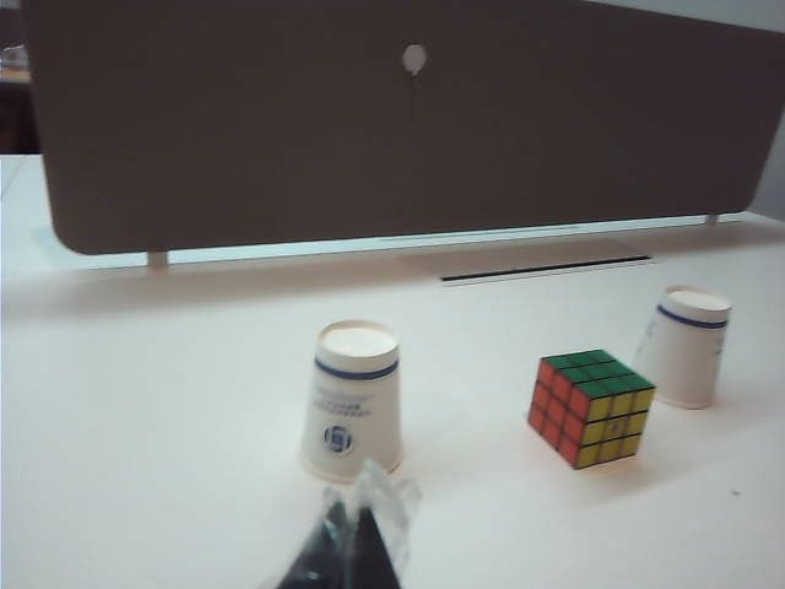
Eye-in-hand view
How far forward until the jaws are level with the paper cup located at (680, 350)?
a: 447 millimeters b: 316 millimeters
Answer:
b
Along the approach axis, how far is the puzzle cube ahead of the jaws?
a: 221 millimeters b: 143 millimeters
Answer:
a
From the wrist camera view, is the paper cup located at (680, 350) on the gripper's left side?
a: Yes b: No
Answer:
b
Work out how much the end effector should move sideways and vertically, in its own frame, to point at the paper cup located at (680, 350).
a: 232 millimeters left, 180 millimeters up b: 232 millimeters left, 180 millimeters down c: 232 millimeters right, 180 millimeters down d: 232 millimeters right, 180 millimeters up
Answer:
c
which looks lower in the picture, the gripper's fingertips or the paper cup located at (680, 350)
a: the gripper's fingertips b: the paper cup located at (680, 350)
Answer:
a
